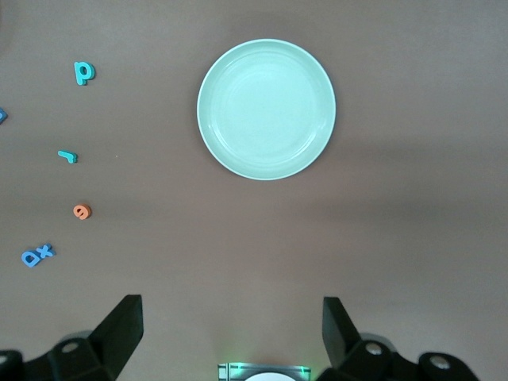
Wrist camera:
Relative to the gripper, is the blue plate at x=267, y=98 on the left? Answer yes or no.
no

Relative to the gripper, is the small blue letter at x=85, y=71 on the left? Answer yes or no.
yes

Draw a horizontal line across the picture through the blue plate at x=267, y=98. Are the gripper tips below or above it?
below

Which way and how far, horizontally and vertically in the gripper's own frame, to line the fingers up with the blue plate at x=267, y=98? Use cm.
right by 3.0, then up by 16.2

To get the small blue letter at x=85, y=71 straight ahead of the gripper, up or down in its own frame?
up

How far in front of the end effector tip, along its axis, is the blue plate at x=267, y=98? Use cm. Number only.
31.0

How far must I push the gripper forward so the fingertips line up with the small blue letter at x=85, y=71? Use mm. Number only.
317

